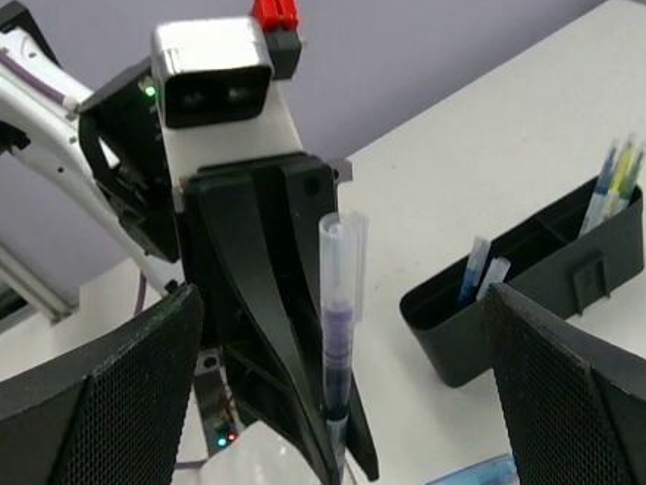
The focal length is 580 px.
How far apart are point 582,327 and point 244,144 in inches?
16.72

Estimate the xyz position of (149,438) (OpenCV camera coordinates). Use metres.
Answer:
(-0.032, 0.036, 0.111)

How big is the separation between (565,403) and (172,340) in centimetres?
7.8

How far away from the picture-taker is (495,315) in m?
0.138

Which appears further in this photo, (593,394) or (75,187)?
(75,187)

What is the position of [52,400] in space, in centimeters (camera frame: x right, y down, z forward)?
(-3.6, 2.1, 7.9)

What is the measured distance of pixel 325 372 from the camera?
195 mm

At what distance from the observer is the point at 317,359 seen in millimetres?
226

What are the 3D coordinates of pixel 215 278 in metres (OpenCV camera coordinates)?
(-0.044, 0.014, 0.240)

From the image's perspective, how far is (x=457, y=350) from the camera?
1.676ft

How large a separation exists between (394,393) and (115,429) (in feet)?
1.660

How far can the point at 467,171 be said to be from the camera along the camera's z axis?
0.752m

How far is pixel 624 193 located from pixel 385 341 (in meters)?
0.279

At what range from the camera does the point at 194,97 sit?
0.216 m

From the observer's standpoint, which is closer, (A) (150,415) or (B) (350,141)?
(A) (150,415)

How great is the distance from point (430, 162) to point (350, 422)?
2.047 feet

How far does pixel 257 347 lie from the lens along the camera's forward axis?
0.802 feet

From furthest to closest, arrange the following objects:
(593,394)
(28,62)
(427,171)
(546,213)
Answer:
(427,171), (546,213), (28,62), (593,394)

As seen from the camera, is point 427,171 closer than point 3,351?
Yes

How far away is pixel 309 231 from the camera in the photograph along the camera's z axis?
0.773 ft

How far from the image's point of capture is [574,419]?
9.1 cm

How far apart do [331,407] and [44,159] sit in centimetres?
42.7

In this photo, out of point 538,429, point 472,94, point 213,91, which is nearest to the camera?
point 538,429
